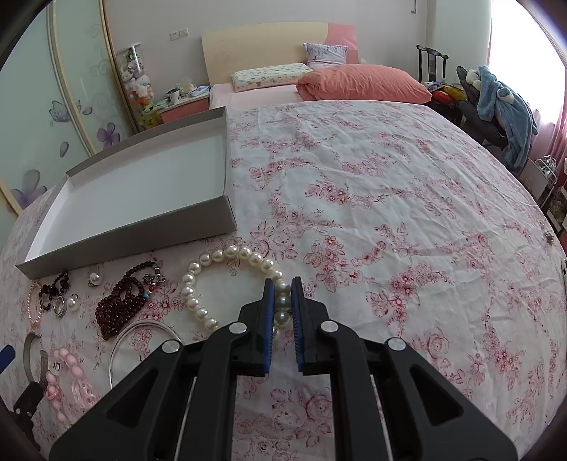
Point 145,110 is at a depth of 1.483 meters.
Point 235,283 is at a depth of 0.134 meters.
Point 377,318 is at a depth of 0.111 meters.
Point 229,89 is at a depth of 1.462 meters.
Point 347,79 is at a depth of 0.859 meters.
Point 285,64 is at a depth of 1.559 meters.
